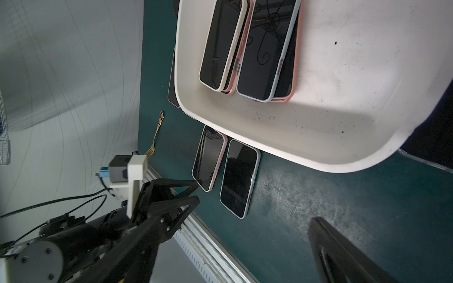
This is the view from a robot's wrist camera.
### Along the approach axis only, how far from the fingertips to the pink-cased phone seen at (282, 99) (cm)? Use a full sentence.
Depth-wise, along the approach, the pink-cased phone seen at (282, 99) lies in front of the fingers by 18.3 centimetres.

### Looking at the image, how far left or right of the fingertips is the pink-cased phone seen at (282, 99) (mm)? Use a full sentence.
The left-right offset of the pink-cased phone seen at (282, 99) with respect to the end effector is 78 millimetres right.

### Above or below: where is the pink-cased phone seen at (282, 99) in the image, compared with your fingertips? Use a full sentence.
The pink-cased phone seen at (282, 99) appears above the fingertips in the image.

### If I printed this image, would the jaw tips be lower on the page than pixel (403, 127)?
Yes.

